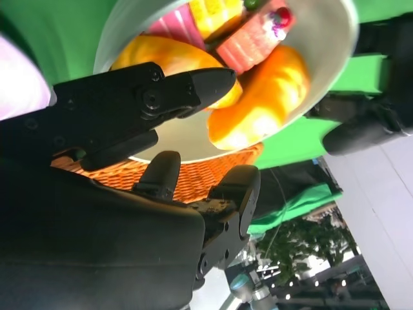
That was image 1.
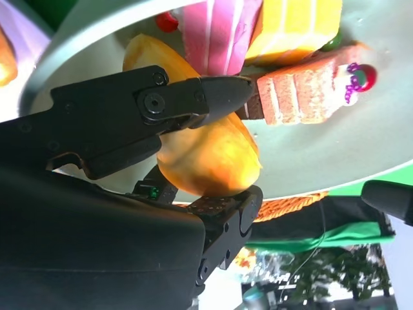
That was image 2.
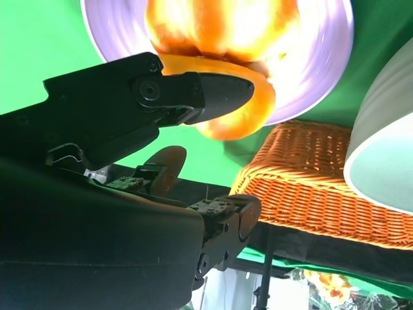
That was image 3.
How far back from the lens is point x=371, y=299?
about 32.4 in
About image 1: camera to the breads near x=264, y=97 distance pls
about 8.0 in
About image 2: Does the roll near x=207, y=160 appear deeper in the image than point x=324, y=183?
no
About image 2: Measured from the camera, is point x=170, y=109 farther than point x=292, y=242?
no
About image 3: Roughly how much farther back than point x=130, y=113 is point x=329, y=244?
about 28.7 in
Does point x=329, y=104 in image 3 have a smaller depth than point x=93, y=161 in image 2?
no
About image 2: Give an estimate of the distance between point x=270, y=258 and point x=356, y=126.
about 32.7 in
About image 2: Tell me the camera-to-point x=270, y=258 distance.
about 36.4 in
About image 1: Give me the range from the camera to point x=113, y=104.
about 3.0 in
